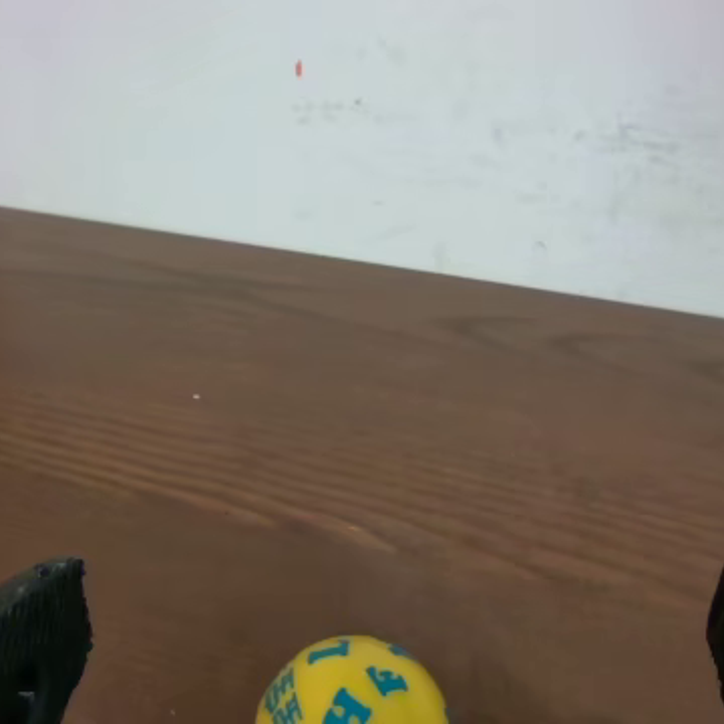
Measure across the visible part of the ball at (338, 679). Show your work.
Actual size ≈ 5.0 cm
Edge pixels: (274, 679), (433, 679)
Size in the image = 433 − 274 = 159 px
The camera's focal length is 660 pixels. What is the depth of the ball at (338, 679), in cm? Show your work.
Depth = focal length × actual size / size in the image = 660 × 5.0 / 159 = 20.8 cm
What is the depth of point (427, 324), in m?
0.531
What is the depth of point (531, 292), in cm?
60.3
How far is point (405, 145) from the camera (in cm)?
56.6
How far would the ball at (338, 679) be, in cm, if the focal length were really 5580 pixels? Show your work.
Depth = focal length × actual size / size in the image = 5580 × 5.0 / 159 = 175.5 cm
